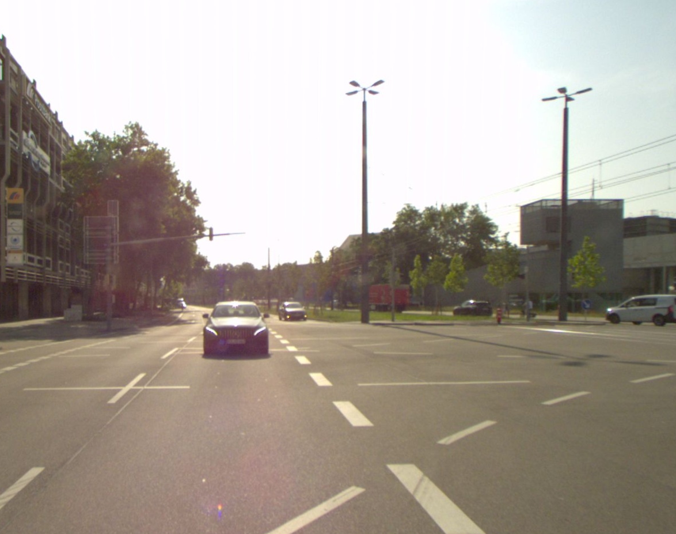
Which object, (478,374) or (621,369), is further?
(621,369)

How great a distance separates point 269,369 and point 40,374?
17.0 ft

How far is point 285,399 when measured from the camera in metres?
8.56

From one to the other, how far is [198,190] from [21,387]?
48.0 meters

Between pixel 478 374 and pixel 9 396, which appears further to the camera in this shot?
pixel 478 374

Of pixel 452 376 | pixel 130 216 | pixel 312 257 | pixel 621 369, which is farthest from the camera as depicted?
pixel 312 257

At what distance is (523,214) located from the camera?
7281cm

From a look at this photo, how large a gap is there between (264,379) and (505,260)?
34033 mm

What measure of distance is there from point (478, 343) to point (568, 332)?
7603 millimetres

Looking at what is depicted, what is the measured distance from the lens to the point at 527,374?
38.7 ft

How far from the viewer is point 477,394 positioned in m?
9.47

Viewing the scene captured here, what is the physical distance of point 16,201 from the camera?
102 feet

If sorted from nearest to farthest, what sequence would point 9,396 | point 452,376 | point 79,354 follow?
point 9,396 < point 452,376 < point 79,354

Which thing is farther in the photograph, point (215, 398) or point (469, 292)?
point (469, 292)

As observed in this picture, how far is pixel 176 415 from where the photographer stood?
23.5 feet

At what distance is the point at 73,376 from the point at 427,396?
23.6ft

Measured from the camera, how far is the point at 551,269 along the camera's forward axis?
225ft

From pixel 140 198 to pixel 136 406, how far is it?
33.6 meters

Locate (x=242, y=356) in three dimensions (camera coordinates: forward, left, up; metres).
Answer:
(14.10, 2.72, -2.46)

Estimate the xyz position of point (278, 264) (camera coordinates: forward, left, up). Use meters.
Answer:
(67.41, 8.27, 0.33)

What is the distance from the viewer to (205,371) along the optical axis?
11.4 metres

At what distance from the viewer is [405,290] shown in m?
66.0

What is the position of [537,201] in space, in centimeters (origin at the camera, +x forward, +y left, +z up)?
(7005, -2234, 737)
